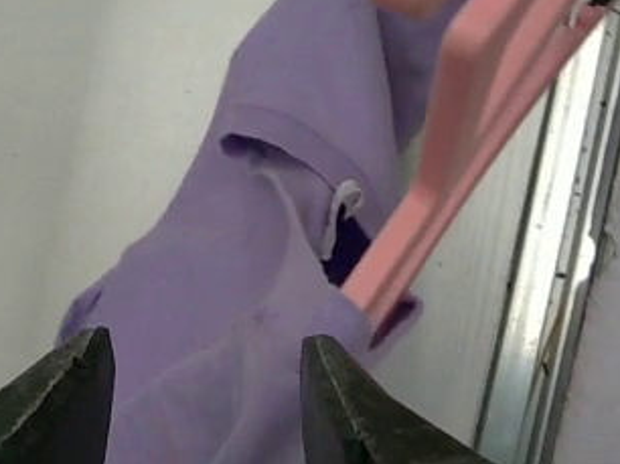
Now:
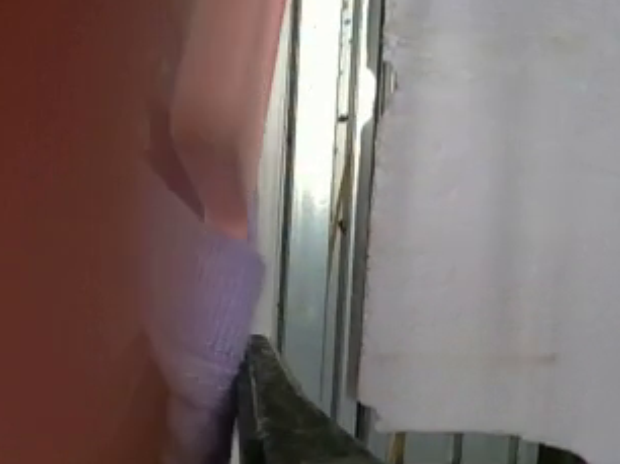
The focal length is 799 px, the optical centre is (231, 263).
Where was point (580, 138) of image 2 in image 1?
out of view
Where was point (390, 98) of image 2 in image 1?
[606, 264]
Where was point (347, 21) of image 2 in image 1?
[577, 193]
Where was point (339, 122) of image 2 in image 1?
[557, 278]
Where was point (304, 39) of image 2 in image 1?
[537, 204]
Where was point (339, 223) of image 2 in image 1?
[543, 365]
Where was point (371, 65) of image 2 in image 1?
[594, 234]
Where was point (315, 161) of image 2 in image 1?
[532, 310]
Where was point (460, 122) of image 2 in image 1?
out of view
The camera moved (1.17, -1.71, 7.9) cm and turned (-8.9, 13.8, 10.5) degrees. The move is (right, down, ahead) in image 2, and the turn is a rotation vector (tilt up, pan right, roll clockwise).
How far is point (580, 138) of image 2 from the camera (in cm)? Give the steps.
Same point in image 1: out of view, so can't triangulate
Estimated depth ≈ 38.2 cm
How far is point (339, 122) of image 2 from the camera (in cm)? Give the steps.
Same point in image 1: (557, 278)
Lens distortion: small
With the camera's turn undone = (557, 278) rotated by (8.9, -13.8, -10.5) degrees = (339, 116)
Disparity in y = 116 - 122 = -6 px, too small to triangulate
Estimated depth ≈ 37.2 cm
